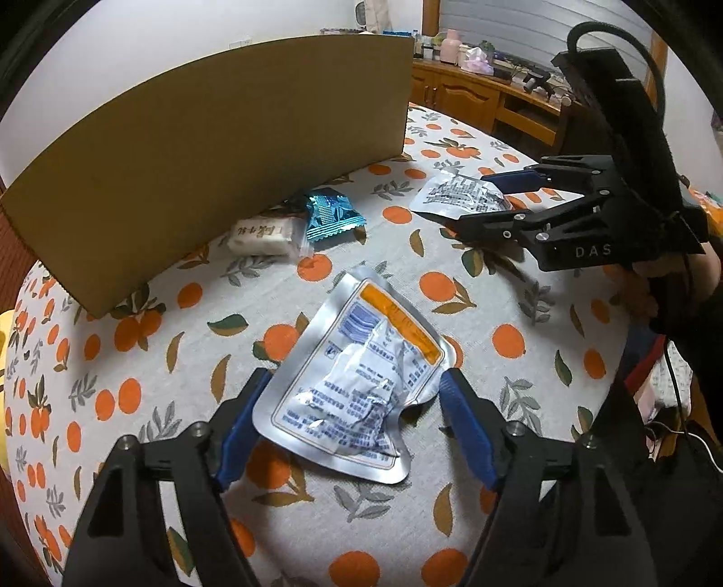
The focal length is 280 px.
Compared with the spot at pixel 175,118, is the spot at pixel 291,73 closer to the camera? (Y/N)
N.
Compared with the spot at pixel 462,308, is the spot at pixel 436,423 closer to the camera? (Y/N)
Y.
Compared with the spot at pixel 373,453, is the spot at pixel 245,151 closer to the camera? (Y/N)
N.
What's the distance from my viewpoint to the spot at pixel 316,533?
Depth: 81 millimetres.
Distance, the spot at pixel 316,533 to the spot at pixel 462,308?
Around 131 millimetres, point to point.
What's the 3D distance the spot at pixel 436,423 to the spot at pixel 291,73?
Straight line: 203 millimetres.
